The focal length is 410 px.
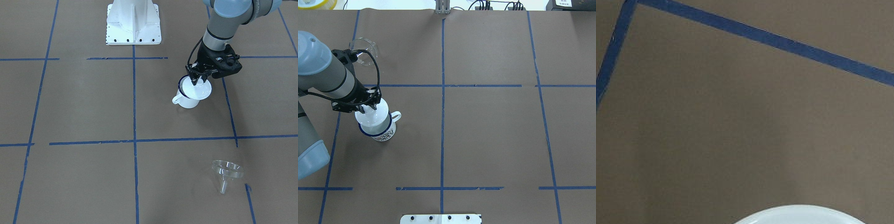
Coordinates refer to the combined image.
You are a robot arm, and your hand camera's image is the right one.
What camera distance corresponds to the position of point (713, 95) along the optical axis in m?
0.31

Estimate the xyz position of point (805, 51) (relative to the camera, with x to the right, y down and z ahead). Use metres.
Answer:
(0.046, -0.046, 0.314)

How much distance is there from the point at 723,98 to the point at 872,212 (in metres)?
0.14

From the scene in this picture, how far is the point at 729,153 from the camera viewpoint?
30.9cm

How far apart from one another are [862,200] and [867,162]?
2.9 cm

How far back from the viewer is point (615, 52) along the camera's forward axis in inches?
12.55

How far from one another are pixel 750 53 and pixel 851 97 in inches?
3.27

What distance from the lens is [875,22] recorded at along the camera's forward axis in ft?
1.04

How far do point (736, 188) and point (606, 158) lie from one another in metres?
0.10

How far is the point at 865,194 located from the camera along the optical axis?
301mm

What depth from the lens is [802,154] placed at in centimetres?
30.6

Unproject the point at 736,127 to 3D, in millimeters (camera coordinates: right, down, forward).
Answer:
(-6, 12, 310)

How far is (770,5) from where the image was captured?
1.048 feet

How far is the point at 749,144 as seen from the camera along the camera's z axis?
1.013 feet

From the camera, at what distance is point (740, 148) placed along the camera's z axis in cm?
30.9

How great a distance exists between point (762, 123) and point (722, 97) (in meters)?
0.04

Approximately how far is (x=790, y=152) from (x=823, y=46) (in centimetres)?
8.5

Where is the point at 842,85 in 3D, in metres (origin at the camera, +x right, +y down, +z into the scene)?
(0.074, -0.020, 0.311)
